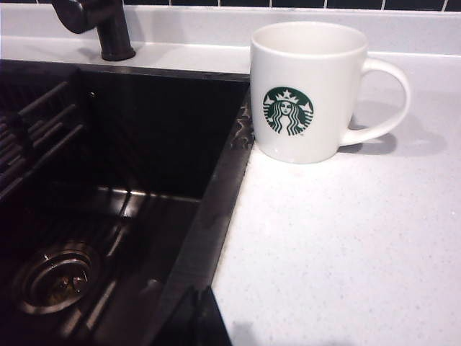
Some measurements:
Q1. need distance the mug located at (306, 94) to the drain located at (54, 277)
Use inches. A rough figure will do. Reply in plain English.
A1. About 17 inches.

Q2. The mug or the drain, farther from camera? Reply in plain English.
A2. My answer is the drain.

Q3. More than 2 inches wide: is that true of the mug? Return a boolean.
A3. true

